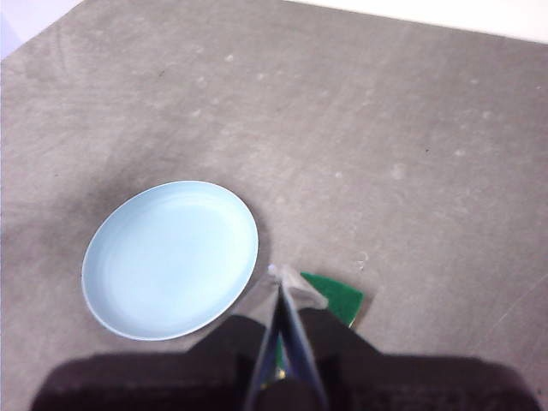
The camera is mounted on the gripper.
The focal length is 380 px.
Query: Give me the width of the plate, please.
[A] 200 mm [B] 95 mm
Result: A
Query: Looking at this photo, what's the depth of the cloth?
[A] 176 mm [B] 375 mm
Result: B
Query: What's the depth of the plate in this frame?
[A] 282 mm [B] 453 mm
Result: B
